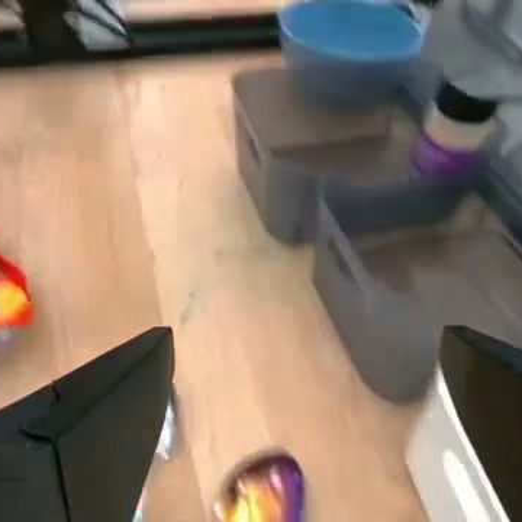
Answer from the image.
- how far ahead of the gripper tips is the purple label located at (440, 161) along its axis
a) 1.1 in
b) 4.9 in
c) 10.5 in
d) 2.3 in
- c)
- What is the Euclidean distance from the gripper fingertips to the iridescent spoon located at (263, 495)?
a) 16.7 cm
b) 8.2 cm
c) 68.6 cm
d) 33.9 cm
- a)
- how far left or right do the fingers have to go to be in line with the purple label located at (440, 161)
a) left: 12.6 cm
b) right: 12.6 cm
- b)
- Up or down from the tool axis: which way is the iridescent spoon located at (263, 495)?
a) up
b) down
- b)
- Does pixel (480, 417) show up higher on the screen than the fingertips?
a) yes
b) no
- b)
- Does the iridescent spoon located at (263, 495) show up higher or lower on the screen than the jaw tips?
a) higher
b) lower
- b)
